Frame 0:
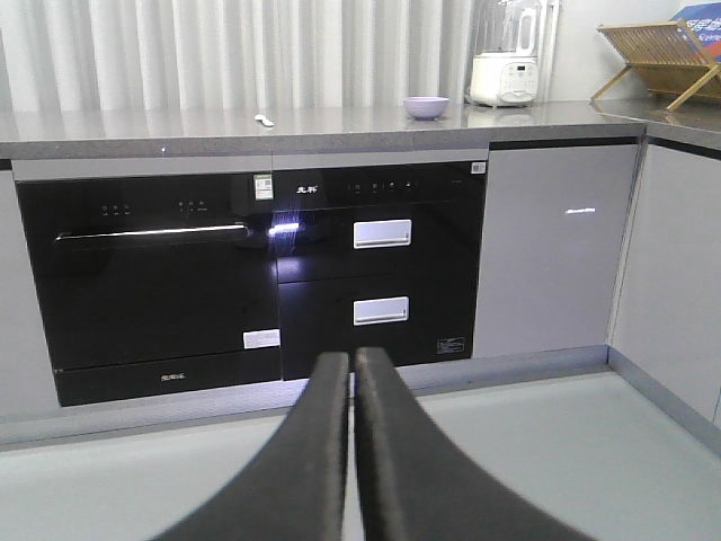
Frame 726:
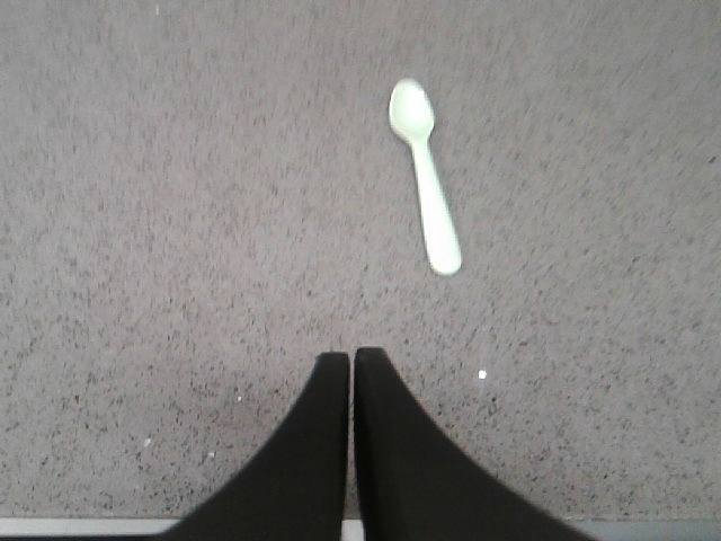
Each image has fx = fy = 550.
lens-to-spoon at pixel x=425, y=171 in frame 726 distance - 1.3 feet
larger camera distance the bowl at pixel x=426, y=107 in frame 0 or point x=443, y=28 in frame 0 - Point x=443, y=28 in frame 0
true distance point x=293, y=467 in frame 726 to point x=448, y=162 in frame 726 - 1.2 feet
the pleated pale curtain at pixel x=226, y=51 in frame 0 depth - 6.1 feet
